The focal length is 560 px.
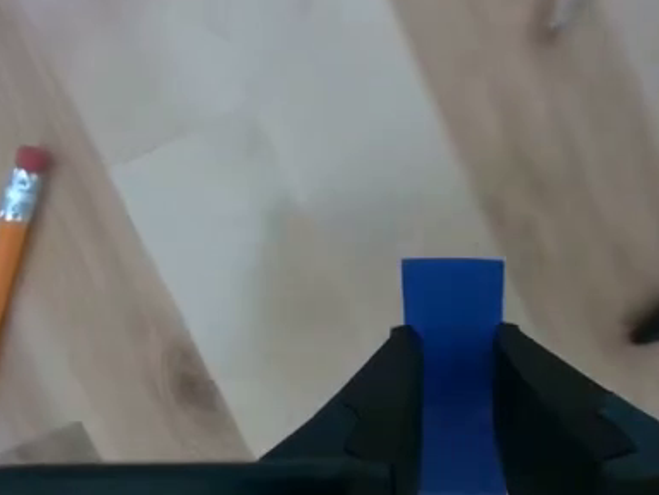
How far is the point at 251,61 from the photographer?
0.14 m

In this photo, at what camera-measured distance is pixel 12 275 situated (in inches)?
6.24

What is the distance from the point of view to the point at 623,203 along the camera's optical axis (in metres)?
0.12

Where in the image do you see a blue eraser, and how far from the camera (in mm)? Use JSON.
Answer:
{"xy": [452, 327], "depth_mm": 92}

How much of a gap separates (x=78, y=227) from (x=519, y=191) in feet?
0.37

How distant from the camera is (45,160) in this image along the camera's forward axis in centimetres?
15.3

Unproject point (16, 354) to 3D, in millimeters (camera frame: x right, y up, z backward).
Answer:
(-86, -30, -164)

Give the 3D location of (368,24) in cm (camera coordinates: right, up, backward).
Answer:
(0.9, 5.1, -12.9)

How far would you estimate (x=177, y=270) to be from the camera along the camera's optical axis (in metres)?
0.15

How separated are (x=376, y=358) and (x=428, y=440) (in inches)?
0.71

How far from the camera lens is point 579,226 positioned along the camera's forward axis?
0.12 meters

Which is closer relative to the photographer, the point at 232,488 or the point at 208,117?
the point at 232,488

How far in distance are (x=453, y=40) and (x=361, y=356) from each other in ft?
0.26

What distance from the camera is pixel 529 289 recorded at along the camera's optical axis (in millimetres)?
128

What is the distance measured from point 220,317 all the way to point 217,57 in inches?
2.54

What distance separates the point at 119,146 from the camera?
5.82 inches

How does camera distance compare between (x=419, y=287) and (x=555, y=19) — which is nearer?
(x=419, y=287)
